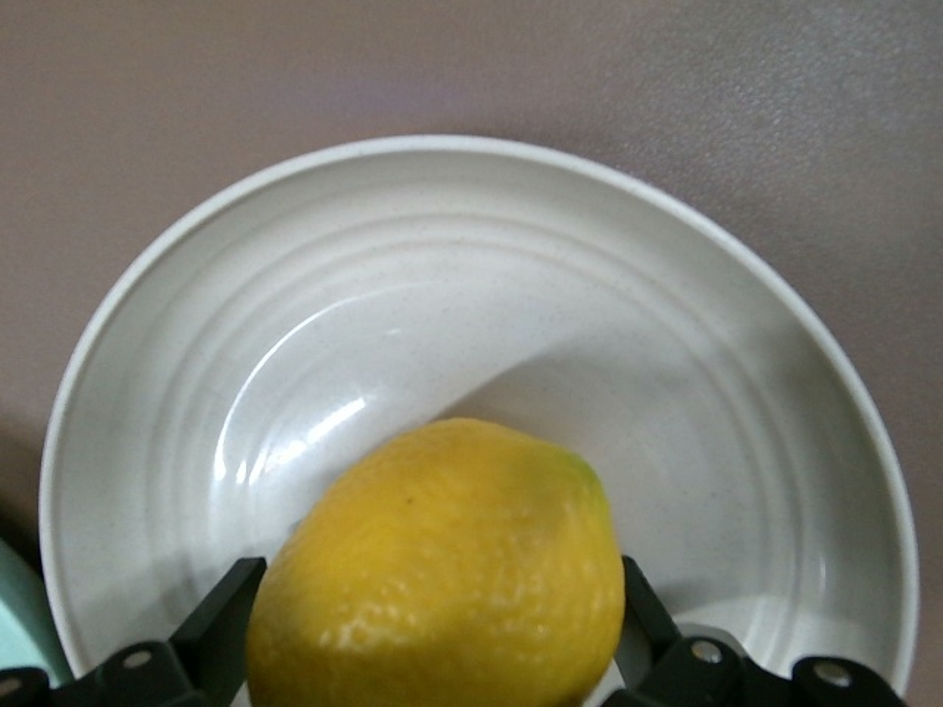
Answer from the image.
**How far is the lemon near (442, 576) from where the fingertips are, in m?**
Approximately 0.076 meters

